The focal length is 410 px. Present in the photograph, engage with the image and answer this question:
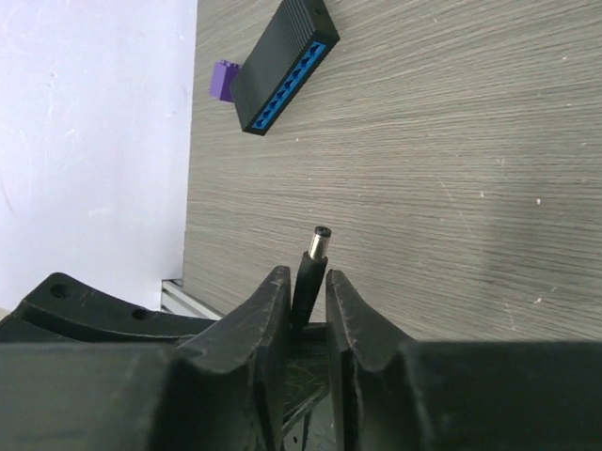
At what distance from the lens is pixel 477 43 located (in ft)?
0.834

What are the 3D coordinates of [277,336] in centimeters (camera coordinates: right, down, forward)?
(-0.5, 2.5, 9.1)

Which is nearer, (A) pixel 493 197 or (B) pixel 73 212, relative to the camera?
(A) pixel 493 197

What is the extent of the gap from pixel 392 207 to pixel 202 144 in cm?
35.4

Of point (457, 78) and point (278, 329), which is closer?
point (278, 329)

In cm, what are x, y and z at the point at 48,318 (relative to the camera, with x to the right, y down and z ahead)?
(-9.0, 3.3, 14.7)

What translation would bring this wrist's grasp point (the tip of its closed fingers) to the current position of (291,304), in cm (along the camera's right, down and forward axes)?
(-0.6, 0.7, -1.3)

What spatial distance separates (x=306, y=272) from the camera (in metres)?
0.130

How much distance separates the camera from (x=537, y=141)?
0.736 ft

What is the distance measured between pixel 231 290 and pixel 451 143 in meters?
0.333

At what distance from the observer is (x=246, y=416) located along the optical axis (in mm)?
56

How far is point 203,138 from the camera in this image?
57.7 centimetres

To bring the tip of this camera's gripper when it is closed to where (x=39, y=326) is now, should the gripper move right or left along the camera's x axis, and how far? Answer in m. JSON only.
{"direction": "left", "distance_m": 0.095}

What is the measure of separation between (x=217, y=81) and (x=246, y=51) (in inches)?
2.05

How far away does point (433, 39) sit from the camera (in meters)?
0.280

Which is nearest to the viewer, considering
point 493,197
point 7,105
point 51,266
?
point 493,197

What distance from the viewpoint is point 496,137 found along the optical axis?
0.800 ft

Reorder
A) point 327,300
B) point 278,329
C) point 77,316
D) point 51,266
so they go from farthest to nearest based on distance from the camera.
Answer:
point 51,266
point 77,316
point 327,300
point 278,329

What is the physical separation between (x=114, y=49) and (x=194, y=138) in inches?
7.22

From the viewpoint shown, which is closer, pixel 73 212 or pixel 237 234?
pixel 237 234

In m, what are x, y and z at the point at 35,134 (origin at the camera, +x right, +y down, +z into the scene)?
(-0.366, -0.125, 0.571)

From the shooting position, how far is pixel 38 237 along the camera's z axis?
0.587 metres

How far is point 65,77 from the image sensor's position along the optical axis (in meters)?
0.582

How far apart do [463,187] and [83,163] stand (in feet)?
1.818

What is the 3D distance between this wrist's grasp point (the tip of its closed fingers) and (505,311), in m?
0.152

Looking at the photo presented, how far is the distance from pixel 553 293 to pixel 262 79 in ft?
1.039

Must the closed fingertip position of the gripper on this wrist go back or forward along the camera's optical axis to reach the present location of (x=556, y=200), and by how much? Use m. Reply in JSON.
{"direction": "forward", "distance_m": 0.067}
